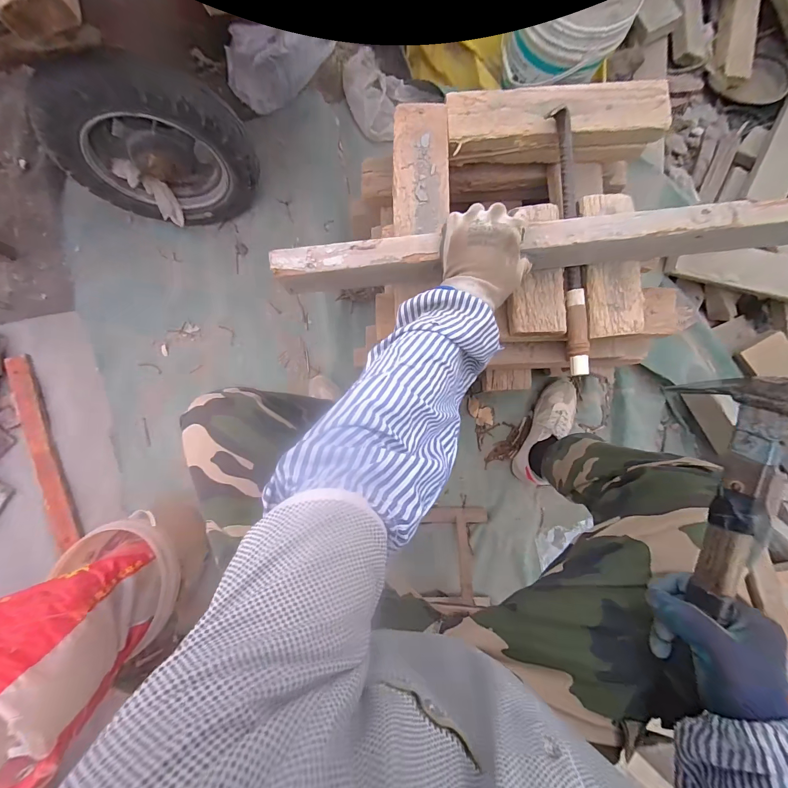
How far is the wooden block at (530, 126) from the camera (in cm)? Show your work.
Edge pixels: (447, 130), (671, 116)
Real size ~ 36.8 cm
Size in the image = sqrt((671 - 447)**2 + (130 - 116)**2) = 224 px
Focal length ~ 350 px
Depth = focal length * real size / size in the image = 350 * 36.8 / 224 = 57.5 cm
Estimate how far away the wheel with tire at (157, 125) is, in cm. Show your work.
Edge pixels: (27, 96), (259, 177)
Real size ~ 53.7 cm
Size in the image = sqrt((259 - 27)**2 + (177 - 96)**2) = 246 px
Depth = focal length * real size / size in the image = 350 * 53.7 / 246 = 76.4 cm
